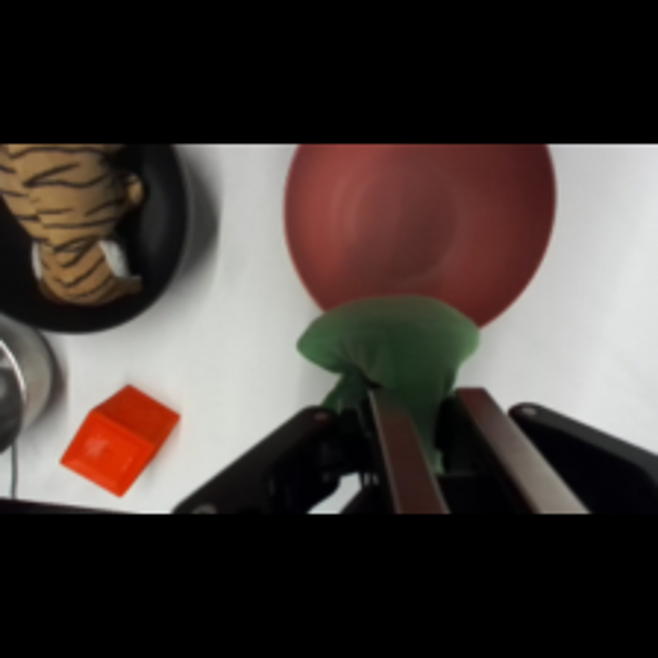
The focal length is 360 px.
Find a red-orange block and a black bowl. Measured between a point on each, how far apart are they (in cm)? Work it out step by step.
Red-orange block: pixel (116, 445), depth ≈ 28.1 cm
Black bowl: pixel (157, 239), depth ≈ 29.0 cm
Gap across the image ≈ 16.8 cm
Depth gap = 29.0 - 28.1 = 0.9 cm
Total distance = sqrt(gap across the image^2 + depth gap^2) = sqrt(16.8^2 + 0.9^2) = 16.8 cm
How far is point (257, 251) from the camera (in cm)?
29.4
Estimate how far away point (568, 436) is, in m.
0.096
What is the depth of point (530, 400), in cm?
32.0
